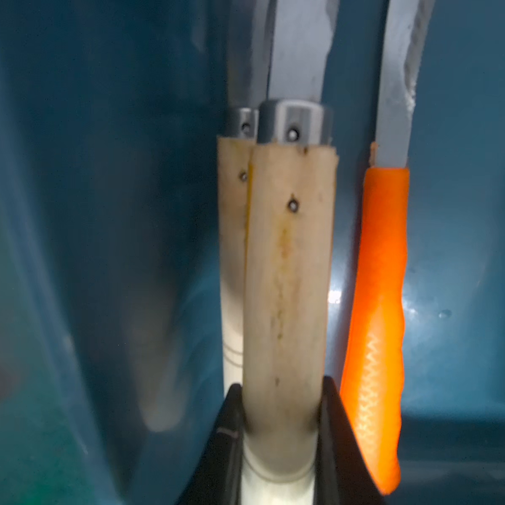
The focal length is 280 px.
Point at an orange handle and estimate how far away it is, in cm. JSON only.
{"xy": [372, 384], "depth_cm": 11.9}
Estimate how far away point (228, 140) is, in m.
0.092
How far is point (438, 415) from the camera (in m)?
0.150
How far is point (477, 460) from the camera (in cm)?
15.3
